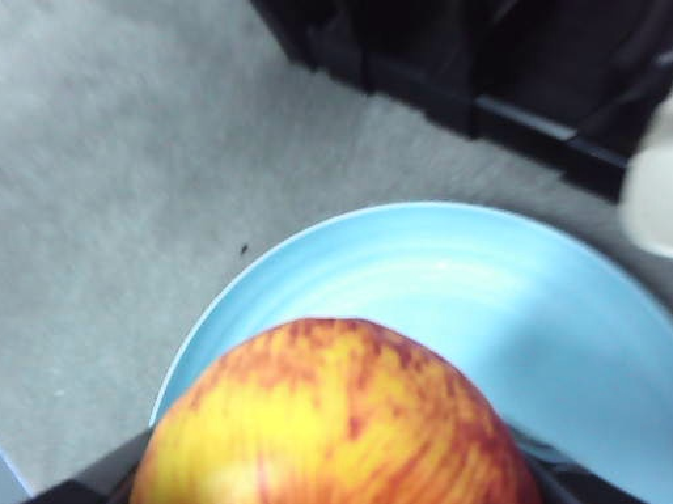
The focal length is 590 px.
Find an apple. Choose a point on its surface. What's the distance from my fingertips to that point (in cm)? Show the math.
Where the fingertips would meet: at (335, 426), depth ~ 13.4 cm
Apple: at (333, 471), depth ~ 7.5 cm
Ahead = object depth - fingertip depth = 7.5 - 13.4 = -5.9 cm
Right of the fingertips ~ 0.0 cm
Down from the fingertips ~ -0.5 cm
Total distance = sqrt(ahead**2 + right**2 + down**2) = sqrt((-5.9)**2 + 0.0**2 + (-0.5)**2) = 5.9 cm
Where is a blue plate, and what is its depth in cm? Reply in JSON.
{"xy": [537, 327], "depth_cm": 20.9}
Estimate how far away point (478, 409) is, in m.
0.09
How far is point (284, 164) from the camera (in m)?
0.27
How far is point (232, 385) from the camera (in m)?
0.08
